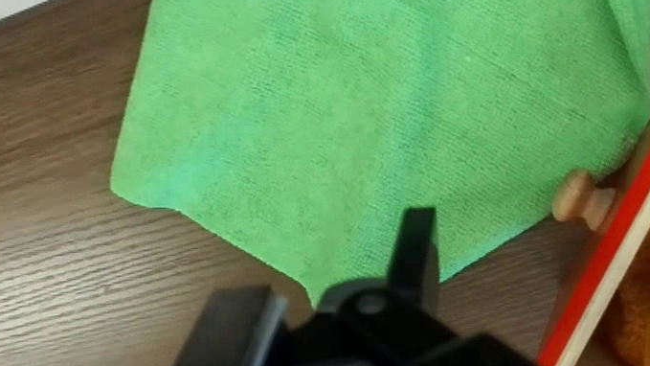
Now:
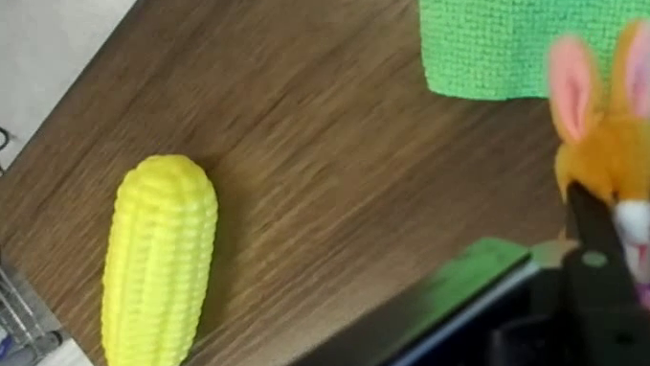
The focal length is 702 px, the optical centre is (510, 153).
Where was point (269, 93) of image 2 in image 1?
[9, 142]
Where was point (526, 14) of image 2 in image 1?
[177, 170]
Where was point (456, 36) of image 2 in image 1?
[134, 166]
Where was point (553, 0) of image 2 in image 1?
[194, 169]
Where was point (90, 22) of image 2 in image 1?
out of view
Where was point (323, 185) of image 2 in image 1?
[29, 209]
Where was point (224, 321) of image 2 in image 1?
out of view
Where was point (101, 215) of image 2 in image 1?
out of view
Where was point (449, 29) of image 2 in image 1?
[131, 161]
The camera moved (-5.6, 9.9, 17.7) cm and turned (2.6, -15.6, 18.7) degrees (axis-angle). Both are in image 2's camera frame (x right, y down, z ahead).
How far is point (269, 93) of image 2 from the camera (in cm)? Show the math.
Match in image 1: (9, 142)
Lens distortion: small
Corrected for the turn = (9, 142) rotated by (-2.6, 15.6, -18.7) degrees = (275, 285)
Disparity in y = 285 − 93 = 192 px
Pixels from centre = 285 − 153 = 132 px
Depth = (focal length × move down − pixels from centre × move ahead) / disparity = (702 × 9.9 − 132 × 17.7) / 192 = (6949.8 − 2336.4) / 192 = 4613.4 / 192 = 24.0 cm
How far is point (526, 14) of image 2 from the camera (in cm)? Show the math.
Match in image 1: (177, 170)
Lens distortion: small
Corrected for the turn = (177, 170) rotated by (-2.6, 15.6, -18.7) degrees = (411, 267)
Disparity in y = 267 − 14 = 253 px
Pixels from centre = 267 − 153 = 114 px
Depth = (focal length × move down − pixels from centre × move ahead) / disparity = (702 × 9.9 − 114 × 17.7) / 253 = (6949.8 − 2017.8) / 253 = 4932 / 253 = 19.5 cm
